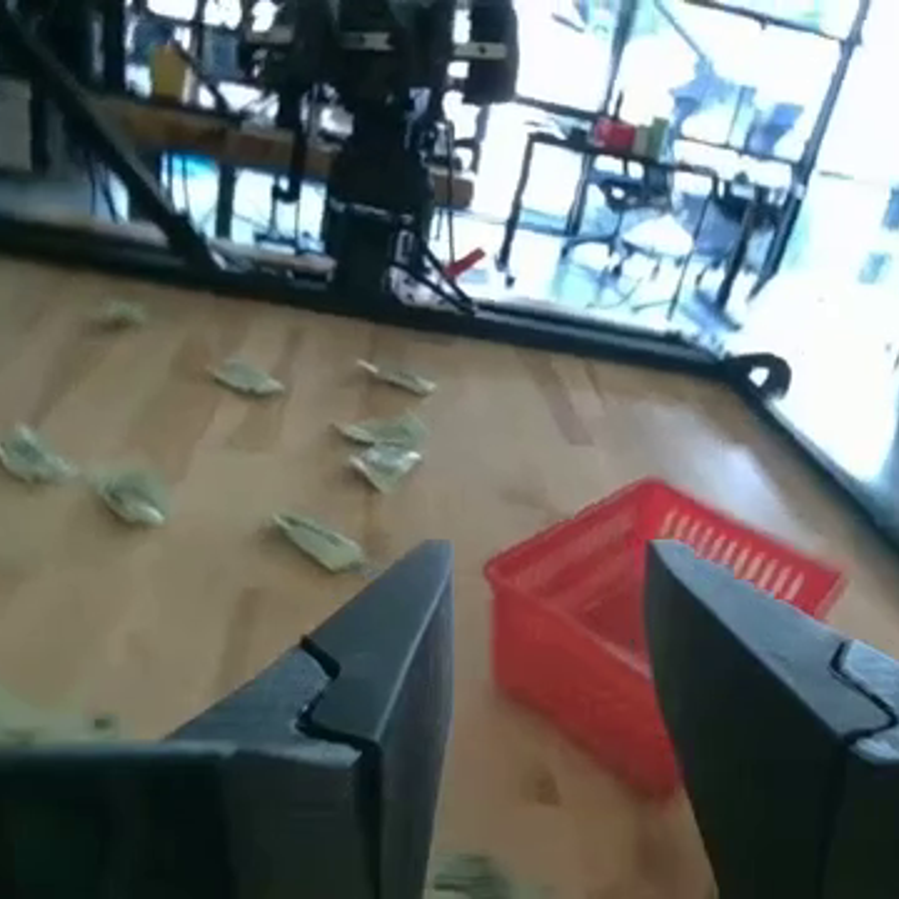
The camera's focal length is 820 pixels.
Estimate the camera's range to the red basket at pixel (x=570, y=575). Use cm. Just the number.
38.3
Should the TCP slide left or right to align with the red basket at pixel (x=570, y=575)?
right
